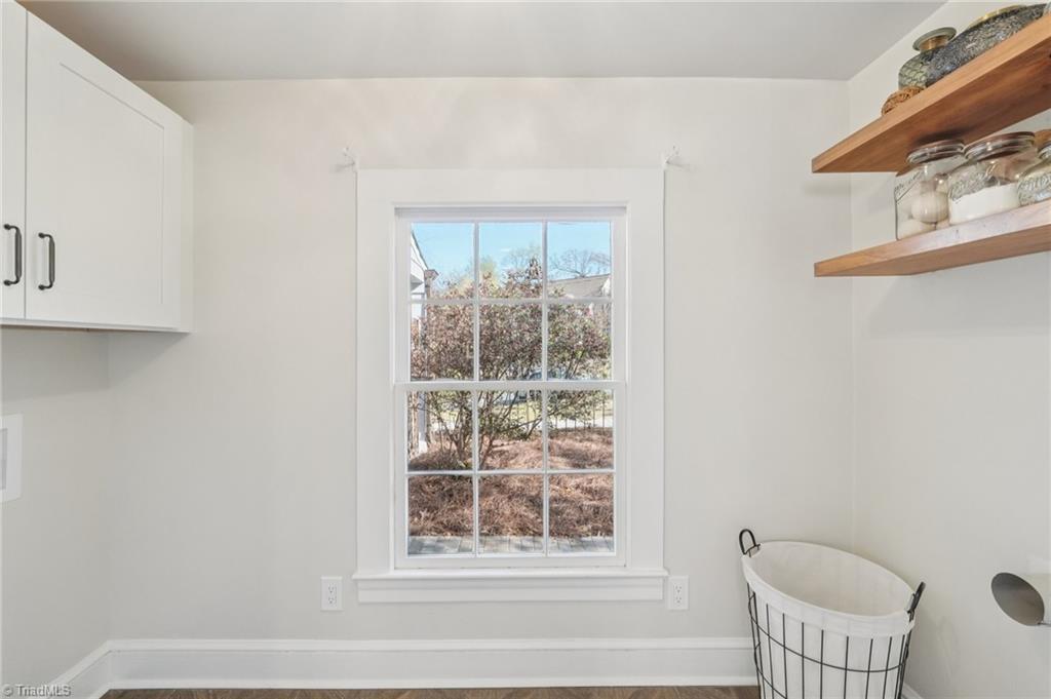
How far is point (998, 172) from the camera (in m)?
0.825
